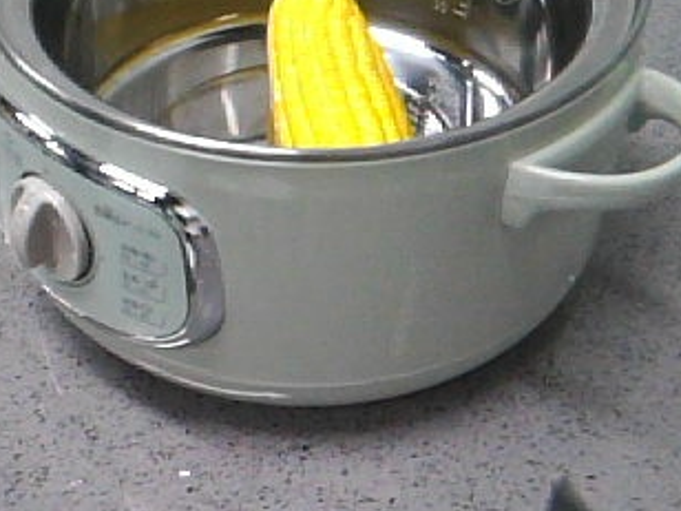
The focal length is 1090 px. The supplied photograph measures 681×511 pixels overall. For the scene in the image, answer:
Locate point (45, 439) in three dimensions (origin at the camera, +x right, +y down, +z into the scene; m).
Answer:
(-0.113, 0.070, 0.405)

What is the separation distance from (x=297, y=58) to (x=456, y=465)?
0.554 feet

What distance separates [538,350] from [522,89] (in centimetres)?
10.6

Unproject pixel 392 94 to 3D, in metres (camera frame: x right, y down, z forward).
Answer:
(0.019, -0.061, 0.425)

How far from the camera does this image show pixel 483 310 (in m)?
0.386

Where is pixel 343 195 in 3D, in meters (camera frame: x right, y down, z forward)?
(0.001, -0.018, 0.330)

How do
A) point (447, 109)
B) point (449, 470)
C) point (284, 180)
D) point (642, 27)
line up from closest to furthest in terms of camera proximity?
point (284, 180), point (642, 27), point (449, 470), point (447, 109)

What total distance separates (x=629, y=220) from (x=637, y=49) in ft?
0.511

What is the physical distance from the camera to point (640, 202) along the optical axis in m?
0.344

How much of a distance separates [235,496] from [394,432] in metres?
0.067

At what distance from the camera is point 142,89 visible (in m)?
0.481

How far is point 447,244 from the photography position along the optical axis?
1.162 feet

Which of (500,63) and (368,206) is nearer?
(368,206)

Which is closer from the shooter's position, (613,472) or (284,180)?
(284,180)

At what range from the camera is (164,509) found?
0.385 m

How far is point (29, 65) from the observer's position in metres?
0.349

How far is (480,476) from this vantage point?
1.333 feet

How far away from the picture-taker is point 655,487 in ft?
1.341

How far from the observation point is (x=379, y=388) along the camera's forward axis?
0.393 metres

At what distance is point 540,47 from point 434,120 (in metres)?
0.060

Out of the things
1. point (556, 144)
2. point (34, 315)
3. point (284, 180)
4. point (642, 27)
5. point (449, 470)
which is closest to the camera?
point (284, 180)

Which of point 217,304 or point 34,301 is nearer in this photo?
point 217,304

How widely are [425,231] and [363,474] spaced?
0.106m
